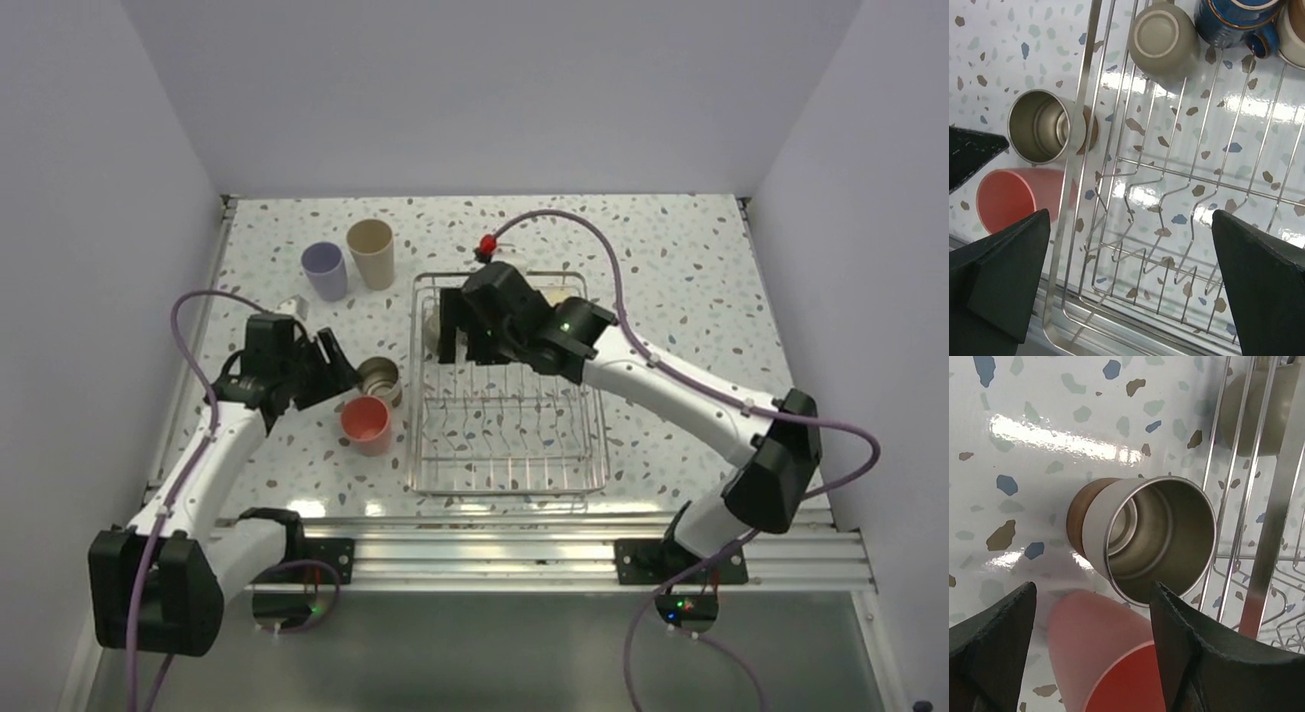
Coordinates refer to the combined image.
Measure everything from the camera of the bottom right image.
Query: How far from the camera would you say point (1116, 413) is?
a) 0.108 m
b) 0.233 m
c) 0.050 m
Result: b
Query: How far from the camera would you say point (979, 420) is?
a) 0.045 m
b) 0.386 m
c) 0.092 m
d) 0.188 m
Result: d
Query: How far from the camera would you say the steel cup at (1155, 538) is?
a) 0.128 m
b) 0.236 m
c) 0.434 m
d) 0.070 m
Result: b
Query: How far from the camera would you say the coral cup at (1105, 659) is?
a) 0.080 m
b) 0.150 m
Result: b
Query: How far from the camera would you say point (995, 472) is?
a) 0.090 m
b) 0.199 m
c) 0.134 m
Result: b
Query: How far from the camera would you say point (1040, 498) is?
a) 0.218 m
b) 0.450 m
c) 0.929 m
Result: a
